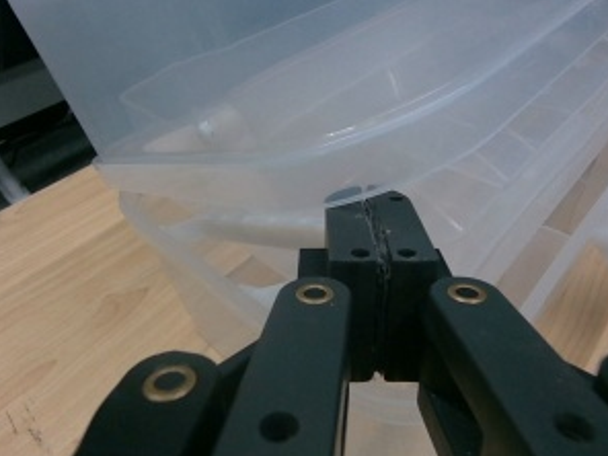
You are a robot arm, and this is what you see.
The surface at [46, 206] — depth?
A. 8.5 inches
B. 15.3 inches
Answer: B
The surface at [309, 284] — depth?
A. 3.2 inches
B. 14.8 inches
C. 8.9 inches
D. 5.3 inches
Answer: A
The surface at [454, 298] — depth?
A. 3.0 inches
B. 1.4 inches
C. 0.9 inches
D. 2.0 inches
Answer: A
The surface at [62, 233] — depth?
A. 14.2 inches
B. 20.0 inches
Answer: A
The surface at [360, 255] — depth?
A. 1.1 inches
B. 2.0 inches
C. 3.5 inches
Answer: C
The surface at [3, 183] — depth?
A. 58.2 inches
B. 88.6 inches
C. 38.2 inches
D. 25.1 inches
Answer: A
